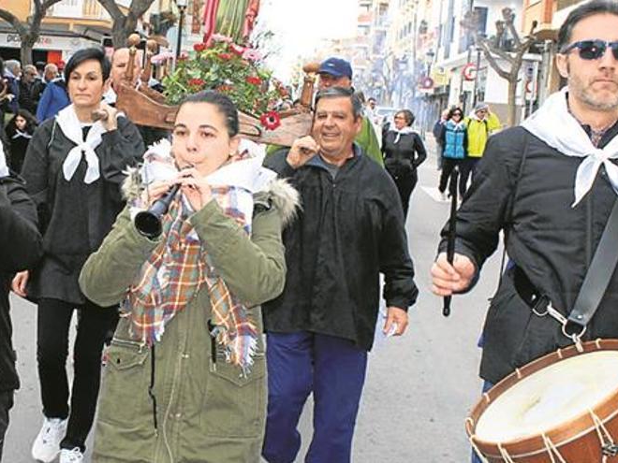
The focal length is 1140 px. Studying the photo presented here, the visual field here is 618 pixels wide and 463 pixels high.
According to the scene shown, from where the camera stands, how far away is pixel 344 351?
203 inches

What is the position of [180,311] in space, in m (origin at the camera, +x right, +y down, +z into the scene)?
(-0.41, 0.25, 3.61)

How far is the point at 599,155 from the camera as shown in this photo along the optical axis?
3.58 m

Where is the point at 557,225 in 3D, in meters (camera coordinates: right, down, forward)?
(0.78, -0.02, 3.62)

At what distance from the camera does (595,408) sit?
2870 mm

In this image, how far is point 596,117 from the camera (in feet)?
12.1

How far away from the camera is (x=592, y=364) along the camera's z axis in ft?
10.5

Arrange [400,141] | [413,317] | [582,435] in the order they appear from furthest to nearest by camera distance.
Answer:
[400,141]
[413,317]
[582,435]

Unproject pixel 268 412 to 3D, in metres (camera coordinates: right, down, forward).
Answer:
(-0.19, 0.83, 5.21)

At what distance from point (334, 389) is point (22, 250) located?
1.86 m

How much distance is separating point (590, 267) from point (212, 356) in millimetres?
1196

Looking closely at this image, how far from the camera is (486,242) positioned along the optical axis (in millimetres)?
3806

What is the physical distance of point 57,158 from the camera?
18.1ft

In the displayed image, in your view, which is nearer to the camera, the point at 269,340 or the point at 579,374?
the point at 579,374

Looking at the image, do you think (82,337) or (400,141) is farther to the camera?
(400,141)

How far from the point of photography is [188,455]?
3539 mm

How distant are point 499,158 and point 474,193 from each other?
5.9 inches

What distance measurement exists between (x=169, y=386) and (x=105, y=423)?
0.84ft

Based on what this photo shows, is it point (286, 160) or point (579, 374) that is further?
point (286, 160)

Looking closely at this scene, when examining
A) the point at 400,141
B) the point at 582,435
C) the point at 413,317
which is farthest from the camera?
the point at 400,141

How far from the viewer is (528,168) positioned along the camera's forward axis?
3.70m

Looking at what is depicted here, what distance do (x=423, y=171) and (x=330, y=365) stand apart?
28.6m

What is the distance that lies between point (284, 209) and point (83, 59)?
6.61ft
